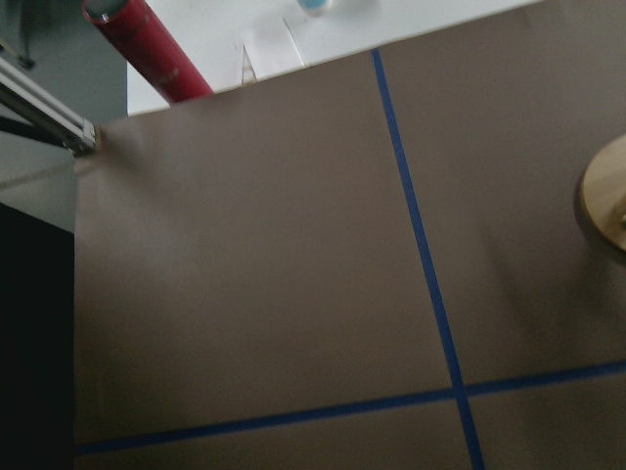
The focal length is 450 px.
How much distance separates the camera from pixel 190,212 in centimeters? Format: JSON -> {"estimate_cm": 51.5}
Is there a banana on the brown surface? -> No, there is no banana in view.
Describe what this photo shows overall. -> A brown surface marked with crossing blue lines fills most of the view, with a white surface beyond it. A red cylinder stands out near the top left, and a round, light wooden-looking object is partly visible at the right edge. A metal bar and a dark shape are on the left.
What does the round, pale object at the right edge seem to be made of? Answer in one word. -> Wood
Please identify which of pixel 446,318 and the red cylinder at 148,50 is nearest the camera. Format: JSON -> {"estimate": "pixel 446,318"}
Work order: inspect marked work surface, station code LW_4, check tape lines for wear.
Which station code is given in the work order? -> LW_4
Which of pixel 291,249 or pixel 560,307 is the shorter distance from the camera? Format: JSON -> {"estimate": "pixel 560,307"}
